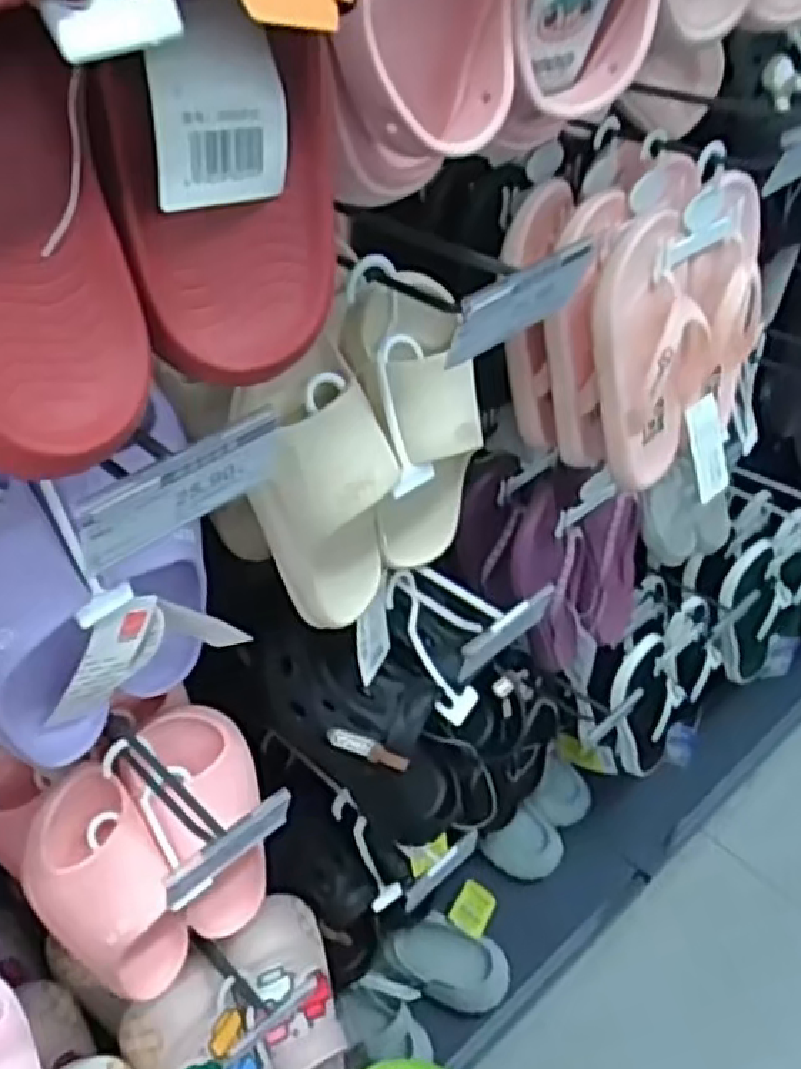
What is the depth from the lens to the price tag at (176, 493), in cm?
42.0
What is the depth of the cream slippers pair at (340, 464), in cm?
69.4
